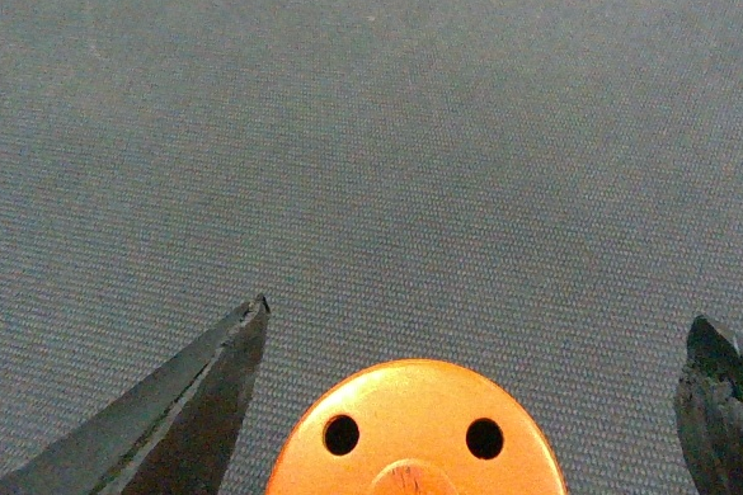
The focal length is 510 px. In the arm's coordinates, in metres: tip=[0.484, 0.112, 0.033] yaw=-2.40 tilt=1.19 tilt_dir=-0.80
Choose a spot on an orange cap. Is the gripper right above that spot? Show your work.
Orange cap: at (413, 429)
Where the gripper would land: (456, 409)
Offset right in the picture ≈ -0.007 m
Offset up in the picture ≈ -0.024 m
Picture right, in the arm's axes = (cos(yaw), sin(yaw)) = (cos(-2.40), sin(-2.40)) = (-0.737, -0.675)
Picture up, in the arm's axes = (-sin(yaw), cos(yaw)) = (0.675, -0.737)
Move = offset right · picture right + offset up · picture up = -0.007 · (-0.737, -0.675) + (-0.024) · (0.675, -0.737) = (-0.011, 0.022) m
Goal = tip + move = (0.484, 0.112) + (-0.011, 0.022) = (0.473, 0.134) m
Length of the move = √((-0.011)² + 0.022²) = 0.025 m
Lined up (within 0.02 m)? 0.025 ≥ 0.02, so no
